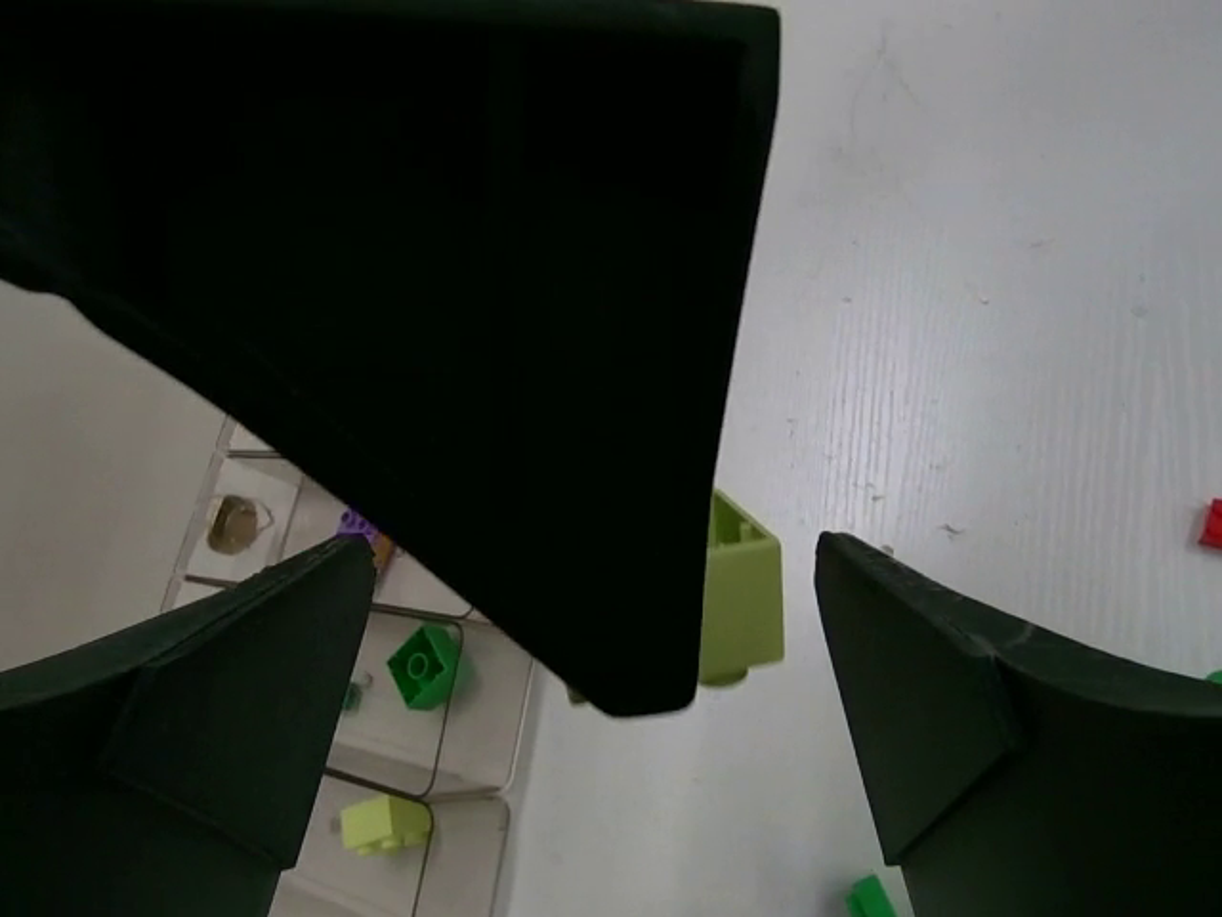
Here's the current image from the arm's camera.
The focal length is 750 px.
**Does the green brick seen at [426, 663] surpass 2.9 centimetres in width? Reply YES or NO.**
YES.

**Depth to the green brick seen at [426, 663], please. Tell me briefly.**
The camera is separated from the green brick seen at [426, 663] by 38.9 centimetres.

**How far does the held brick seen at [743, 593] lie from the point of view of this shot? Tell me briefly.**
In camera coordinates, the held brick seen at [743, 593] has a depth of 10.5 centimetres.

